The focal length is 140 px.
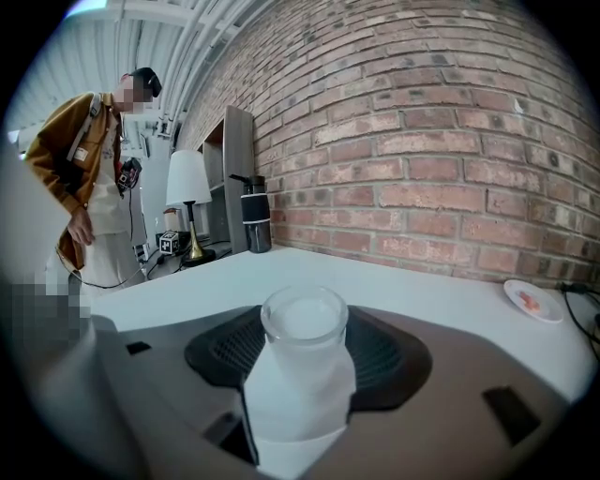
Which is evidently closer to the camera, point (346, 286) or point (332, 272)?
point (346, 286)

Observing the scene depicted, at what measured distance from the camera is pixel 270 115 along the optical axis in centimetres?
44.2

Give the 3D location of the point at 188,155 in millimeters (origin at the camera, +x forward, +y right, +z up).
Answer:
(344, -364, 269)

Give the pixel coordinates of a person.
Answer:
(89, 160)

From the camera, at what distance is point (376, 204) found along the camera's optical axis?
0.31m

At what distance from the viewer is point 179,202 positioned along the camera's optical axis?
33.8cm

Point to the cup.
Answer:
(302,365)

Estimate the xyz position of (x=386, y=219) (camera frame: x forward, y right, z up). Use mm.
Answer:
(300, 196, 44)

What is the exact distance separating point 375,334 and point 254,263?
0.35 m

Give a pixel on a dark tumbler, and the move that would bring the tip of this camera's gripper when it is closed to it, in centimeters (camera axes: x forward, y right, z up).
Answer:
(255,224), offset (32.4, -14.0, 9.7)

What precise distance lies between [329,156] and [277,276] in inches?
13.27

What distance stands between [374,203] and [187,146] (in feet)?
7.72

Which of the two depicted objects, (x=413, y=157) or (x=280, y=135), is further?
(x=280, y=135)

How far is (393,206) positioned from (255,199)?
375 millimetres

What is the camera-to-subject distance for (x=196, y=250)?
1.412 feet

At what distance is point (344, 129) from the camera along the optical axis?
0.31 metres

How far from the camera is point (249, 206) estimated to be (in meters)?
0.42

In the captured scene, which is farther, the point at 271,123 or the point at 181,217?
the point at 181,217

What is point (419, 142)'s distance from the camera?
21.4 cm

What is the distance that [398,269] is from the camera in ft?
0.97
